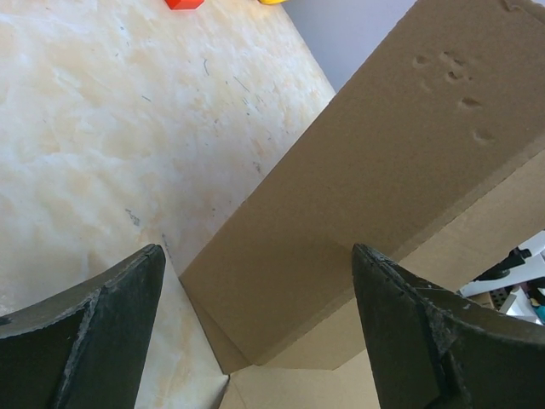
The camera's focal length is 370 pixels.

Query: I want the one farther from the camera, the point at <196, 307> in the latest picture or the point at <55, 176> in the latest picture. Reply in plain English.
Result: The point at <196, 307> in the latest picture, it's more distant.
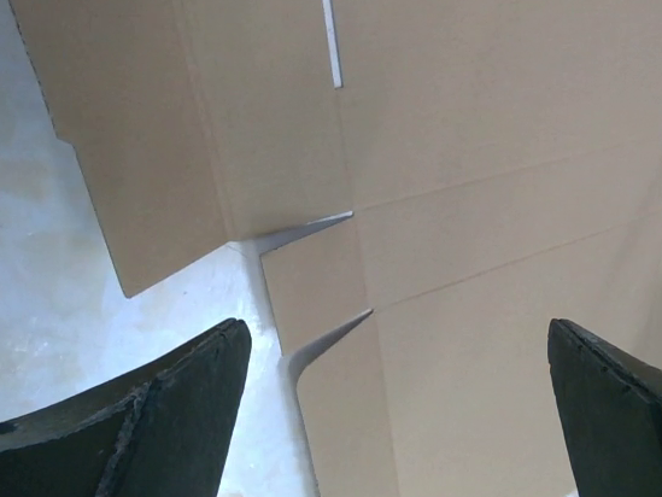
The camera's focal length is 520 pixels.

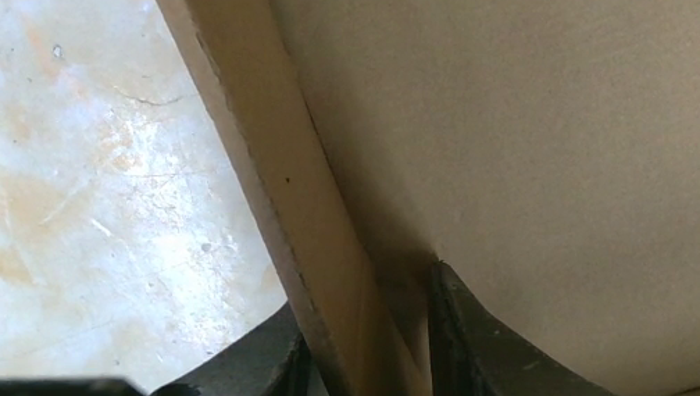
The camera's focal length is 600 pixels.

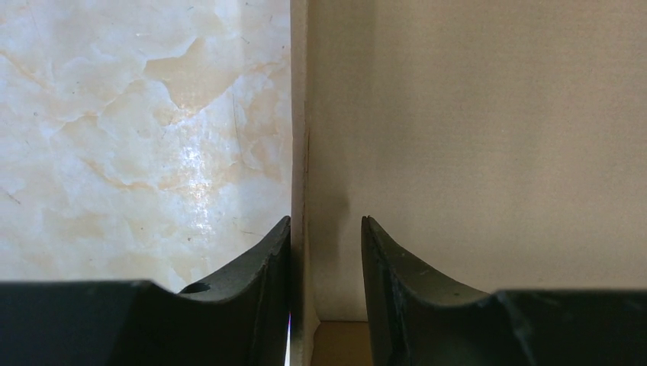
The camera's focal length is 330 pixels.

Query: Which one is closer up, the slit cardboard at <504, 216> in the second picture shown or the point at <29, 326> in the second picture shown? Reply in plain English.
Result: The point at <29, 326> in the second picture shown.
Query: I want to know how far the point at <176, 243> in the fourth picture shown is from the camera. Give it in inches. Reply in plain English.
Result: The camera is 6.9 inches from the point at <176, 243> in the fourth picture shown.
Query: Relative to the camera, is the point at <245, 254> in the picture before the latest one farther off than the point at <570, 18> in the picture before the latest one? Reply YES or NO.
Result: YES
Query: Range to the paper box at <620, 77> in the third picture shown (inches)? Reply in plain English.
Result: Roughly 5.3 inches from the viewpoint.
